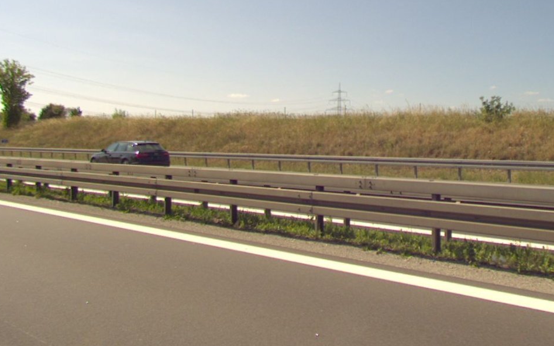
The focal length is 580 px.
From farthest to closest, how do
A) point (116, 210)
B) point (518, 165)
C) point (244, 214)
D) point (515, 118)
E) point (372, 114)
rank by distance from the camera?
point (372, 114)
point (515, 118)
point (518, 165)
point (244, 214)
point (116, 210)

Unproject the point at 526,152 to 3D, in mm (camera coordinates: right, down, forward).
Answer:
(10116, -792, 22654)

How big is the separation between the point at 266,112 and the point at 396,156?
1776cm

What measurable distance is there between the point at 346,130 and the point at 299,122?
22.6 ft

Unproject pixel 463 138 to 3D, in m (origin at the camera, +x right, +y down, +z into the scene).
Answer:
(8.62, -1.56, 26.13)

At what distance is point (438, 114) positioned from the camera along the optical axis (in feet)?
105

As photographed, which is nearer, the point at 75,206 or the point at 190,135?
the point at 75,206

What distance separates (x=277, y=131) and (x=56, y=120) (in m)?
39.1

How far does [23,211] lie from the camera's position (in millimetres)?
12737

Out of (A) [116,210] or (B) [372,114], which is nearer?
(A) [116,210]

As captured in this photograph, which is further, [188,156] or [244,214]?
[188,156]

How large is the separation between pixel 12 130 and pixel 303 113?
44.7 m

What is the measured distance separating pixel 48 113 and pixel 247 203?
64322 millimetres

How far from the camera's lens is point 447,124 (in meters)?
28.7

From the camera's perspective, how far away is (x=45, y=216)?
39.3ft

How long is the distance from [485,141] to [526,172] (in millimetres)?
3535

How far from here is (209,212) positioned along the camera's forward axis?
40.1ft

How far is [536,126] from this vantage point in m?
24.4

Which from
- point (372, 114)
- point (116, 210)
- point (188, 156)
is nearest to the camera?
point (116, 210)

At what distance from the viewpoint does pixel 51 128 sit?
2467 inches

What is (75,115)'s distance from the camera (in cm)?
6524

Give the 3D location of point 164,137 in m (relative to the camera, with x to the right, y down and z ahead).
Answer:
(-8.19, -2.61, 44.11)

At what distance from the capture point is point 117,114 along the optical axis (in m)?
58.4
